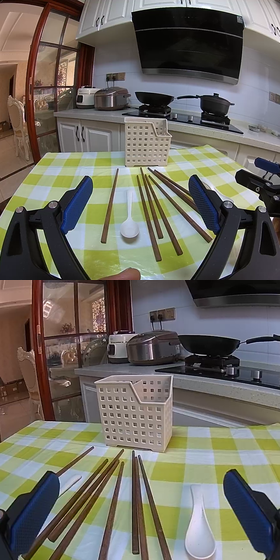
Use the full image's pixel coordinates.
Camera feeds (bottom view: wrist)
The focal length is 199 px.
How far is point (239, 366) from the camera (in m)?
0.98
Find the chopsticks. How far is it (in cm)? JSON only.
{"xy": [110, 511], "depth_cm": 25.3}
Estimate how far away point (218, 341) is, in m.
0.74
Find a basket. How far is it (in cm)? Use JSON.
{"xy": [134, 414], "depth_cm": 39.2}
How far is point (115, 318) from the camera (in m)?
1.61
